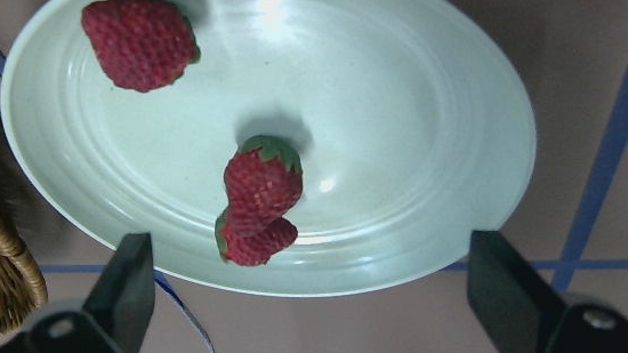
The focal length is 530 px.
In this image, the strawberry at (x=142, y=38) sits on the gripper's left.
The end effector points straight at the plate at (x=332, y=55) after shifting 0.9 cm to the right and 5.1 cm up.
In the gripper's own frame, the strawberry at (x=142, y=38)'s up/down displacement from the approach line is 5.9 cm up.
